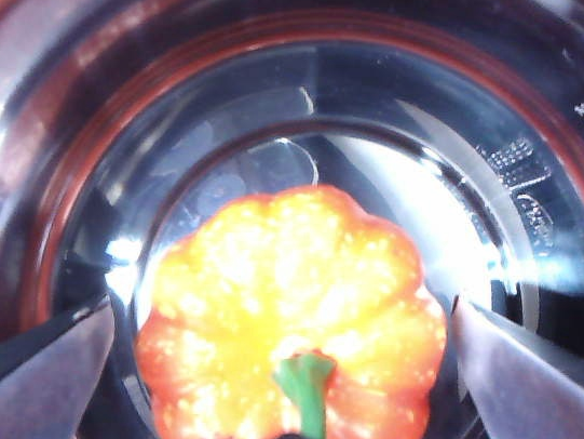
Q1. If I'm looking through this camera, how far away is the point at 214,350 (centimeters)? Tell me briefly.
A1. 10.7 centimeters or so.

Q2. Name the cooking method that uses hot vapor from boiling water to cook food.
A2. Steaming

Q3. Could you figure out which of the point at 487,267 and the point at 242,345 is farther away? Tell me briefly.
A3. The point at 487,267 is further.

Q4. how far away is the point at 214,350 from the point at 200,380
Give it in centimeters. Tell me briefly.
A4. I get 0.7 centimeters.

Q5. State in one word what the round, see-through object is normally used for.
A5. Holding

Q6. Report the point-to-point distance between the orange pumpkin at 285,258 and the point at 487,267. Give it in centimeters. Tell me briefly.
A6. About 9.5 centimeters.

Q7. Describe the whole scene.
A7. A shiny orange and yellow pumpkin-like object with a green stem sits inside a clear, round container with a reddish ring around it. Two dark gripper fingers reach in from the left and right edges. Bright reflections shine off the container.

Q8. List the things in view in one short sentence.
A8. There is an orange pumpkin-like object with a green stem, a clear round container and two gripper fingers.

